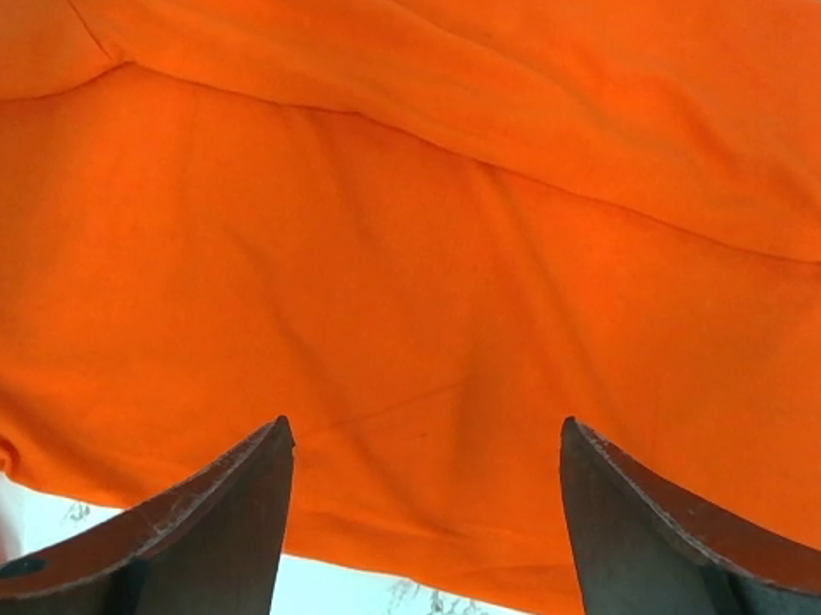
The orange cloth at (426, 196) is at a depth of 0.30 meters.
